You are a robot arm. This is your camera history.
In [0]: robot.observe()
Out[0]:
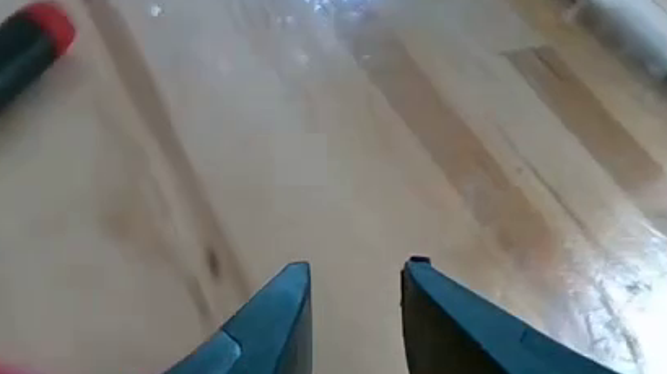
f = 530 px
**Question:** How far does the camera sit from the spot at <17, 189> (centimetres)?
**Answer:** ~11.5 centimeters

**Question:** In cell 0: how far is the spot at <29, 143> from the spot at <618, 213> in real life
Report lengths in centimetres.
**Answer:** ~20.8 centimeters

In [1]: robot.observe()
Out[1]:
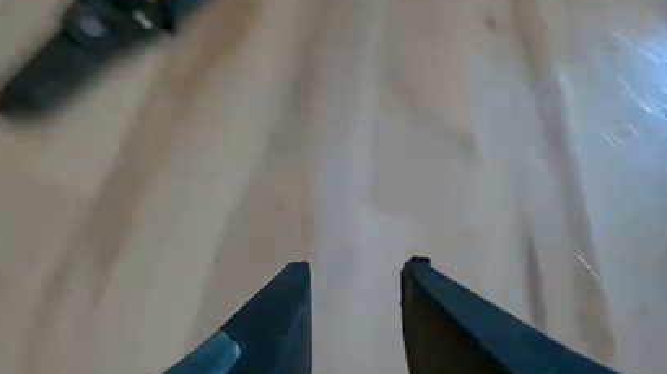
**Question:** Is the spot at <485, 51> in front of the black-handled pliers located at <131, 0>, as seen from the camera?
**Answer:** No

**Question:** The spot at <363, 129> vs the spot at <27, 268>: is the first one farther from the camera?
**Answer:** Yes

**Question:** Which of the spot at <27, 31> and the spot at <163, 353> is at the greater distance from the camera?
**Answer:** The spot at <27, 31>

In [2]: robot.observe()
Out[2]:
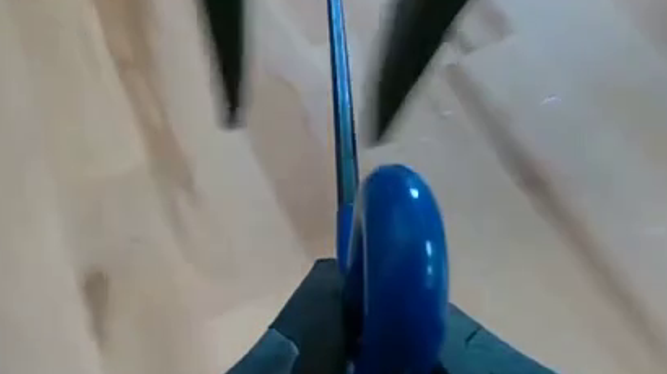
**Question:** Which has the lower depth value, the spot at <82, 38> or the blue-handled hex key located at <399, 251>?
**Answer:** The blue-handled hex key located at <399, 251>

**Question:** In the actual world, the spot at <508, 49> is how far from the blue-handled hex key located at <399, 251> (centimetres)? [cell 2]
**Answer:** ~20.2 centimeters

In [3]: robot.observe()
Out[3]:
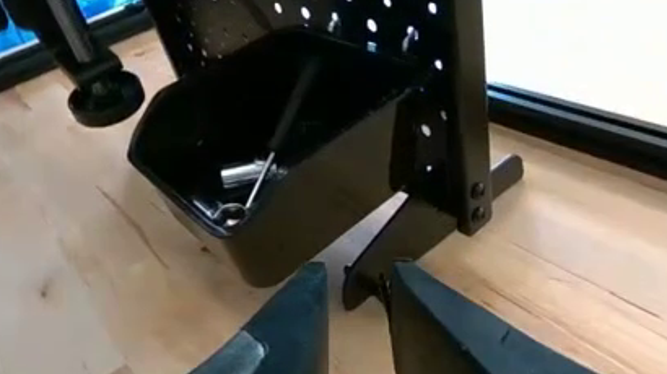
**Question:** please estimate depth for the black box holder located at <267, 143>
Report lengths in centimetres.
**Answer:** ~27.2 centimeters

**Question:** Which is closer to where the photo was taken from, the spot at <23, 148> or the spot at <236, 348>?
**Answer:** The spot at <236, 348>

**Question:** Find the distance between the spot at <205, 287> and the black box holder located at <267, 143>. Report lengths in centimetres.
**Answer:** ~8.6 centimeters

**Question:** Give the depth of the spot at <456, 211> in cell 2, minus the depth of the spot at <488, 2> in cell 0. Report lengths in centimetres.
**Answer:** -7.0 centimeters

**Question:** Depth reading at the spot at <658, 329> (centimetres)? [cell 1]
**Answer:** ~18.1 centimeters

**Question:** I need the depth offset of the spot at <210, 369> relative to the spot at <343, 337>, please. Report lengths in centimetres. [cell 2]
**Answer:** ~11.9 centimeters

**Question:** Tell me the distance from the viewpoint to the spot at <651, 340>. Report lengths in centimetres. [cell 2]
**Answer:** ~18.1 centimeters

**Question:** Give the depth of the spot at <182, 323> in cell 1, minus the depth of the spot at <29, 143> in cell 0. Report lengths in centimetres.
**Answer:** 2.9 centimeters

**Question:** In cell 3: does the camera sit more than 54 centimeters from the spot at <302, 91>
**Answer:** No

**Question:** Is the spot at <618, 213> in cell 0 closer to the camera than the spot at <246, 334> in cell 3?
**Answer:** No

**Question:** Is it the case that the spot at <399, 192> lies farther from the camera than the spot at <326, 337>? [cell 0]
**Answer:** Yes

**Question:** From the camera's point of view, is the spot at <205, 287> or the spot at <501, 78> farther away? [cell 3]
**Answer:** The spot at <501, 78>

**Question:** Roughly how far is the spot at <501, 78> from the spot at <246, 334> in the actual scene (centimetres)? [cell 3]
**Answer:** ~37.5 centimeters

